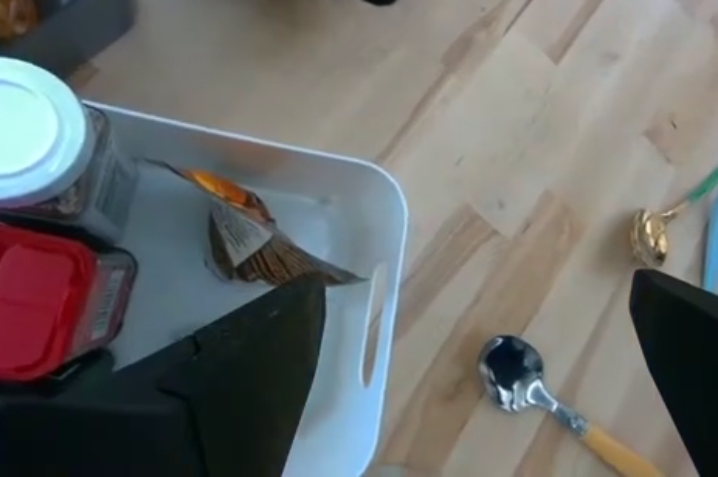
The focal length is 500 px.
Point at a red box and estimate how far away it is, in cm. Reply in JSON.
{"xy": [11, 299], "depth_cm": 16.3}
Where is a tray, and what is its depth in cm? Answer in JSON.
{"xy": [383, 229], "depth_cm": 23.8}
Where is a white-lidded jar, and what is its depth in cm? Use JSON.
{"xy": [3, 129], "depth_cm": 14.8}
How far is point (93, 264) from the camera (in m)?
0.179
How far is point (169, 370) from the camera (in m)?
0.064
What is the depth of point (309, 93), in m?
0.296
